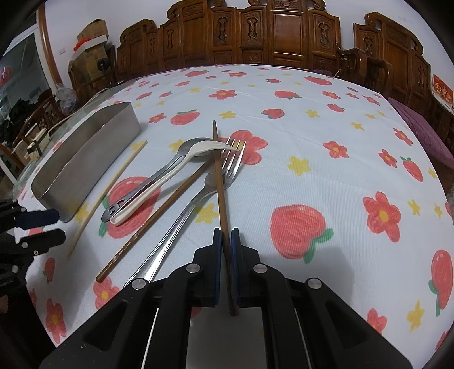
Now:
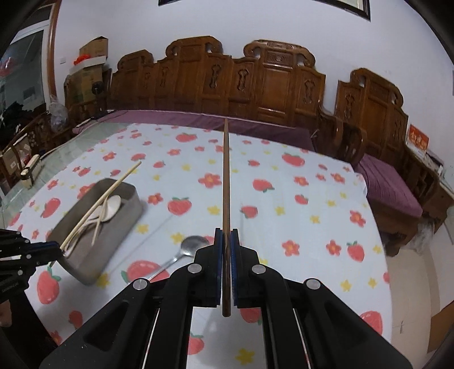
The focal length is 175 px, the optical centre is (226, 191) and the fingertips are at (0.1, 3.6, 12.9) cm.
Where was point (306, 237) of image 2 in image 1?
[352, 141]
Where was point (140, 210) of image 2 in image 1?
[138, 131]
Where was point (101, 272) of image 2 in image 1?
[81, 203]
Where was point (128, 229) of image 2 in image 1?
[122, 150]
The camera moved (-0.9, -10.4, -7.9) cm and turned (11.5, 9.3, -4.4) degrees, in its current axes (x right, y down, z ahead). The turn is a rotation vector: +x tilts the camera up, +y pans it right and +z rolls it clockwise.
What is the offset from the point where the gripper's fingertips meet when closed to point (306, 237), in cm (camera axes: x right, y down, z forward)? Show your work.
In image 1: (352, 141)
Lens distortion: too large to triangulate
Depth by eye: about 30.4 cm
Right of the camera: about 15.6 cm
Down from the camera: about 8.9 cm
From the fingertips = (right, down, depth) - fingertips = (15.6, 8.9, 30.4) - (0.1, 3.6, 12.9) = (15.5, 5.3, 17.5) cm
Between the fingers? no
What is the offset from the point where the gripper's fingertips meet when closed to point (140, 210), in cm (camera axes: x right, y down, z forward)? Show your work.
In image 1: (138, 131)
Lens distortion: too large to triangulate
Depth by eye: about 31.8 cm
Right of the camera: about -17.0 cm
Down from the camera: about 3.8 cm
From the fingertips = (right, down, depth) - fingertips = (-17.0, 3.8, 31.8) - (0.1, 3.6, 12.9) = (-17.1, 0.2, 18.9) cm
Between the fingers? no
